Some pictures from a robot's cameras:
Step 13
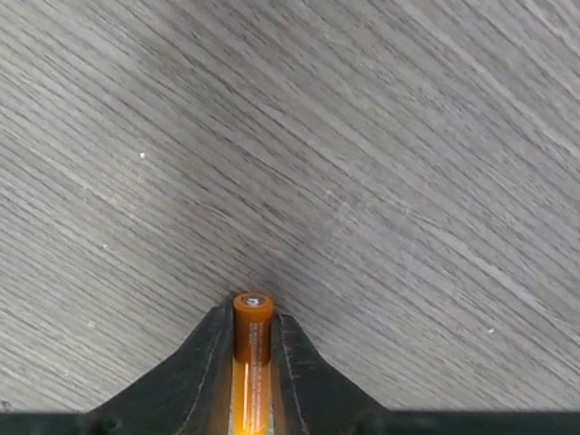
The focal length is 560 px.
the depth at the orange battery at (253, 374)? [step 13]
143 mm or so.
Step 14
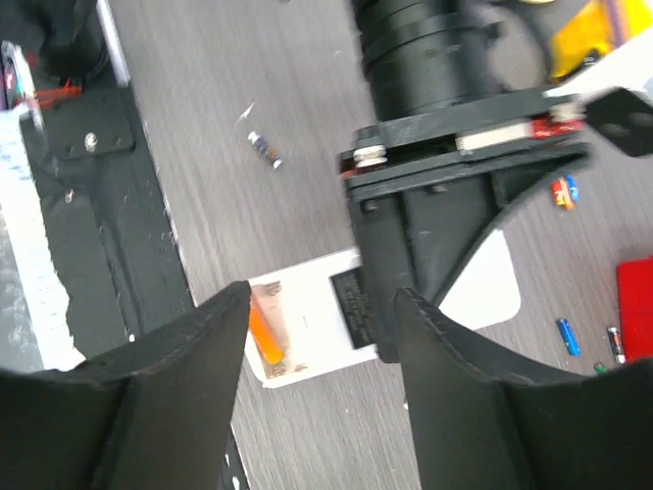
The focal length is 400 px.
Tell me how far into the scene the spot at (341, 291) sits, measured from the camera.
187 mm from the camera.
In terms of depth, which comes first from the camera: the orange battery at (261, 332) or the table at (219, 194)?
Going with the orange battery.
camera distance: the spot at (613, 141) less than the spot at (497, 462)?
no
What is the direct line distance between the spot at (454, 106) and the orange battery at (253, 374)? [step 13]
Straight line: 83 mm.
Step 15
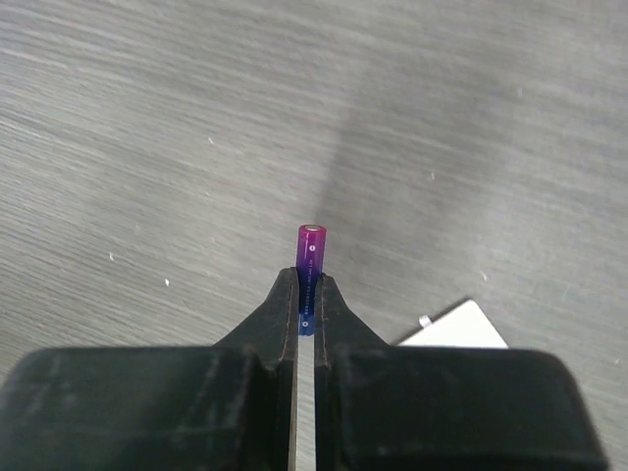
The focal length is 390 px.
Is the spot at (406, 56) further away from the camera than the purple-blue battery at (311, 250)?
yes
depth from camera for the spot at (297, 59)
Close to 173 mm.
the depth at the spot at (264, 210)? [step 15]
It's about 188 mm away.
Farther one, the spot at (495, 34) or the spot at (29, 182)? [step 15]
The spot at (29, 182).
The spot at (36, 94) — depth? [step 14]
I'd estimate 352 mm.
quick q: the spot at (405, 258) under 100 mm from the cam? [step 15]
no
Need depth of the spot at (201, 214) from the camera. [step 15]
Estimated at 194 mm.
